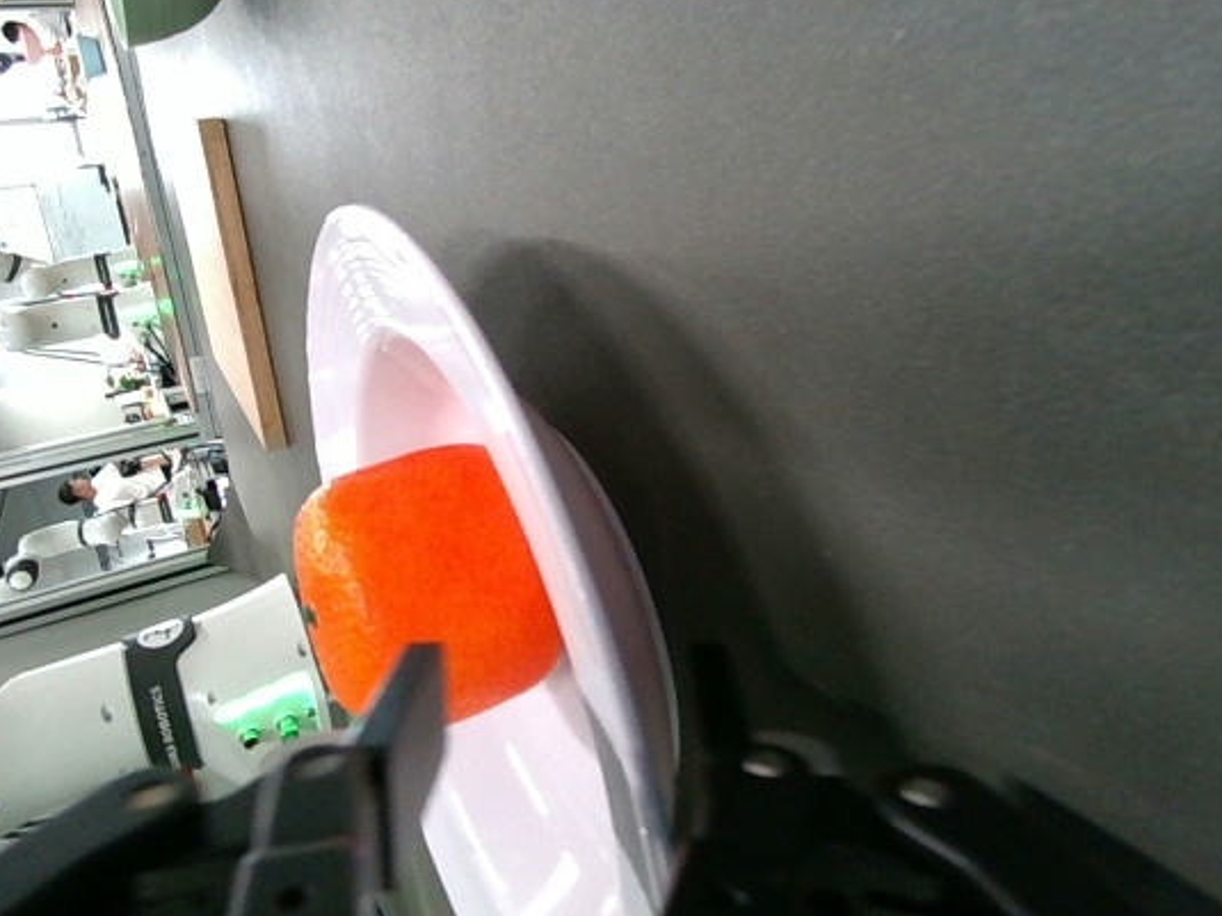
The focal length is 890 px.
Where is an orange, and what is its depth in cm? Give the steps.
Location: (423, 576)
Edge pixels: (379, 465), (463, 718)
Apparent size = √((463 − 379)² + (718 − 465)²) = 267 px
Actual size ≈ 5.9 cm
Depth = focal length × actual size / apparent size = 890 × 5.9 / 267 = 19.7 cm
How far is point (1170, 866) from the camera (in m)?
0.093
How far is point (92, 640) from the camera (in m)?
1.214
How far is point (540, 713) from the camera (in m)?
0.240
